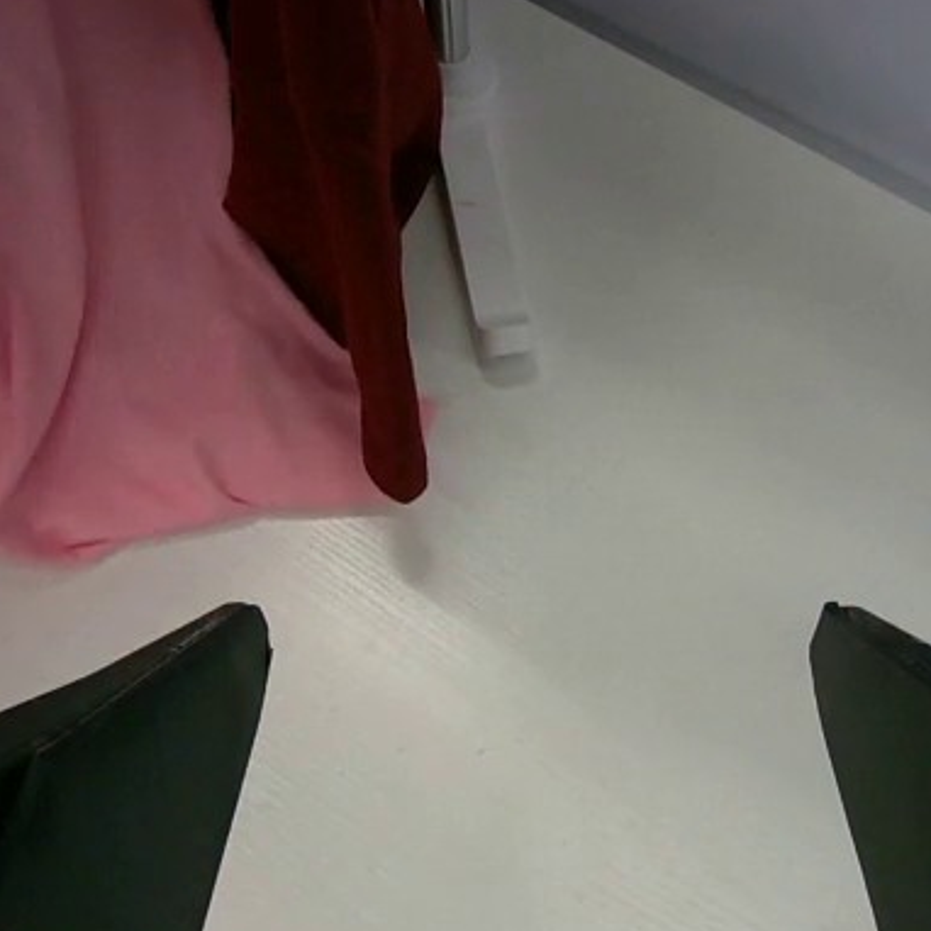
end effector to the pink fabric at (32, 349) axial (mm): 246
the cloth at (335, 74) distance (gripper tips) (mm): 185
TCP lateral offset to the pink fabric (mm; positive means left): 228
